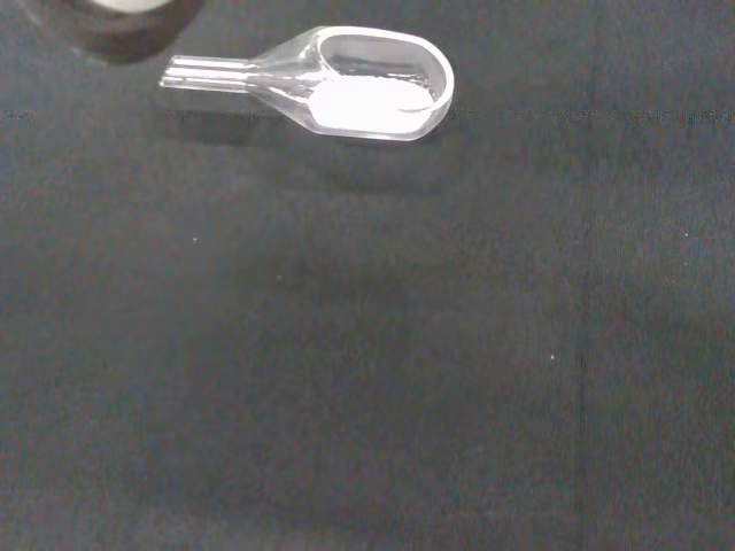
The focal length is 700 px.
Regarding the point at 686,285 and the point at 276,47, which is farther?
the point at 276,47

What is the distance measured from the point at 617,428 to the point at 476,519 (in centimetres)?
4.6

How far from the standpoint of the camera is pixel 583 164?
0.233 meters

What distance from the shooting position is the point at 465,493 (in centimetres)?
19.0

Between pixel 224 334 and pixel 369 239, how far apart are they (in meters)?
0.056

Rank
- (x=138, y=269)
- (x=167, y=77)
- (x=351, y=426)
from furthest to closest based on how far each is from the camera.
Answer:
1. (x=167, y=77)
2. (x=138, y=269)
3. (x=351, y=426)

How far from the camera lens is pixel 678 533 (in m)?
0.180

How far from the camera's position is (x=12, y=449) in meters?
0.213

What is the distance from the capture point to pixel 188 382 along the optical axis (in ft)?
0.707

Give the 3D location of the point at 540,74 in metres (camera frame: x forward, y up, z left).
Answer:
(0.254, 0.073, -0.061)

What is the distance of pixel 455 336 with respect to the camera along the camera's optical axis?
8.31 inches

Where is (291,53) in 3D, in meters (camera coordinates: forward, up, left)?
(0.245, 0.078, 0.028)

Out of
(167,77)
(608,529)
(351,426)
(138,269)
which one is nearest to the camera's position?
(608,529)

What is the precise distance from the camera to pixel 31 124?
0.898 feet

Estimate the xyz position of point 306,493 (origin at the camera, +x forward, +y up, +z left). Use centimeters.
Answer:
(19.6, -6.0, 1.8)

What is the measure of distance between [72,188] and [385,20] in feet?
0.440

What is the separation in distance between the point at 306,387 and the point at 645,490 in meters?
0.097

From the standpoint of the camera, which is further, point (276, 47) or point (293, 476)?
point (276, 47)

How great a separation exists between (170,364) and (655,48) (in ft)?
0.653

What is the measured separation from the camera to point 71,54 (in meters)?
0.289

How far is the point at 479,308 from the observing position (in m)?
0.214

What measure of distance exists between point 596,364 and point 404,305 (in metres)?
0.059
